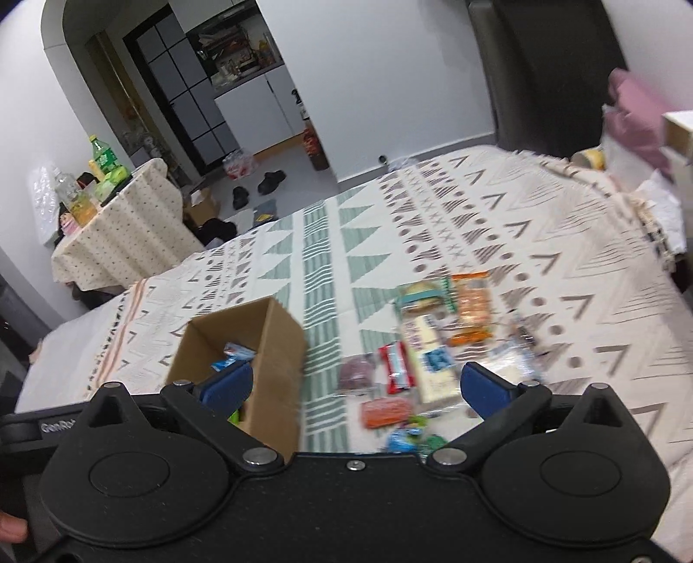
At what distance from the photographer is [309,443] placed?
33.7 cm

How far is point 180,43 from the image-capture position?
212.0 centimetres

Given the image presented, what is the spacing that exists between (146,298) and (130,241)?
10.00 inches

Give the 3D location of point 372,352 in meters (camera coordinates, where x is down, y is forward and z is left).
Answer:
(0.084, 0.396, -0.022)

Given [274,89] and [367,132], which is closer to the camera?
[367,132]

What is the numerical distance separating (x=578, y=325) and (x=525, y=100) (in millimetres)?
537

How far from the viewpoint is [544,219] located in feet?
1.391

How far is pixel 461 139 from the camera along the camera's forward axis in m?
1.548

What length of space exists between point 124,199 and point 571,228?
114.2cm

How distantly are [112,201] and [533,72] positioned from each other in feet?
3.873

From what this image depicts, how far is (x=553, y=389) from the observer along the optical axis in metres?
0.271

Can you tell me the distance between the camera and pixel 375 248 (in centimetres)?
53.9

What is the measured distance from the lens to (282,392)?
32.9cm

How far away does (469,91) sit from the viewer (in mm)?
1358

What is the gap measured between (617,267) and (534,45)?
1.624 ft

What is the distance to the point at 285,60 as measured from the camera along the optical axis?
3.903ft

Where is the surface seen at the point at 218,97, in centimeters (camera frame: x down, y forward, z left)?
(-157.2, 220.1, 114.4)

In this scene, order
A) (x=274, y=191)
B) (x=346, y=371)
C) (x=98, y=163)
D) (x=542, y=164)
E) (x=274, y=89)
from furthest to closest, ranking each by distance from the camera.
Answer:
(x=274, y=89) → (x=274, y=191) → (x=98, y=163) → (x=542, y=164) → (x=346, y=371)

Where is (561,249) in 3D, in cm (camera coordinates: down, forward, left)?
(-5.0, 38.0, -28.7)

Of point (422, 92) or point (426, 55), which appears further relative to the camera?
point (422, 92)

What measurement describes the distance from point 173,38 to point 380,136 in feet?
8.408

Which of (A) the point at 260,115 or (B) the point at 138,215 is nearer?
(B) the point at 138,215

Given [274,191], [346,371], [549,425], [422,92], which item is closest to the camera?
[549,425]
